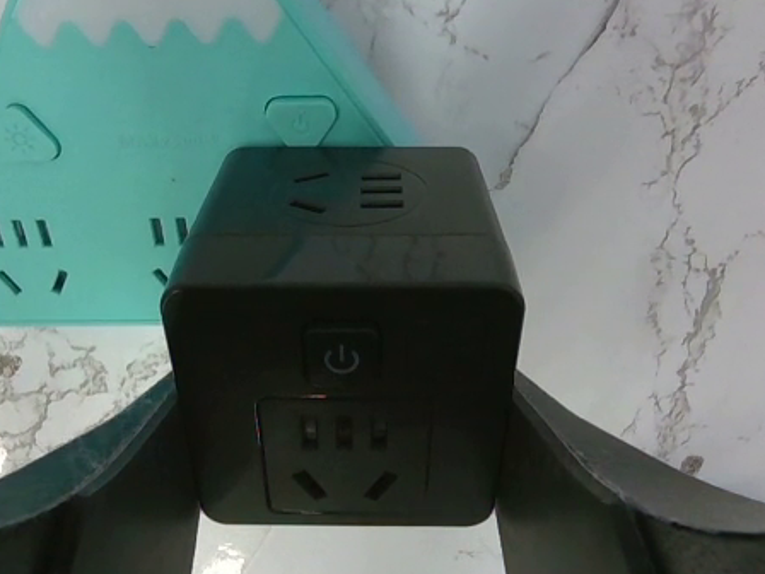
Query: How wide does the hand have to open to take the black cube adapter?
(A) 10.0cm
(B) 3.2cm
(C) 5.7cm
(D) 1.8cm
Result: (C) 5.7cm
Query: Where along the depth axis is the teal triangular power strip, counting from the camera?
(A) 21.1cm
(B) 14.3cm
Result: (B) 14.3cm
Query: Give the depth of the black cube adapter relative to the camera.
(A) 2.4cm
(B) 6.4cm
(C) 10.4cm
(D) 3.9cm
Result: (C) 10.4cm
